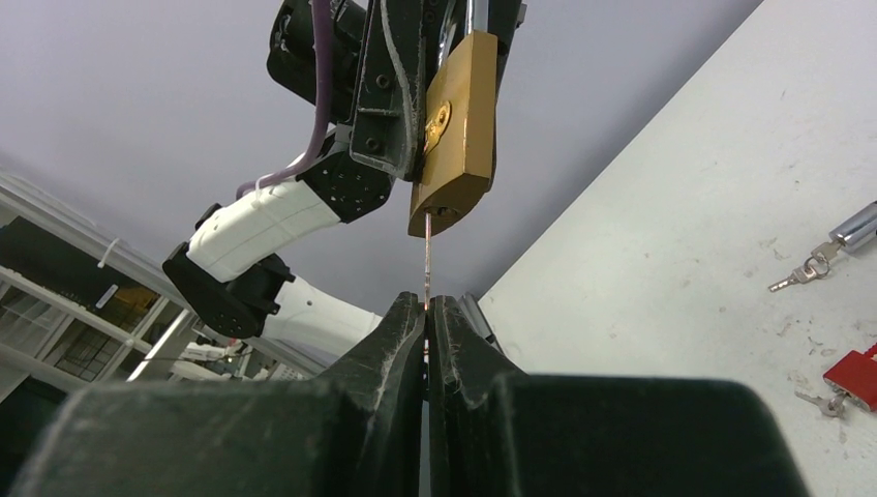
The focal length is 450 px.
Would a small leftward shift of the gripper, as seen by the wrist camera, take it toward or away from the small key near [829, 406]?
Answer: away from
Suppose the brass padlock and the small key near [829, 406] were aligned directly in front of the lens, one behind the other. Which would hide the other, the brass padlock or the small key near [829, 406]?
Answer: the brass padlock
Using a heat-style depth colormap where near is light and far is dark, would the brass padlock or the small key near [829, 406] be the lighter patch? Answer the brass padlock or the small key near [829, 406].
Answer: the brass padlock
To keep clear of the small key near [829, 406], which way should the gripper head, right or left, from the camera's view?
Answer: left
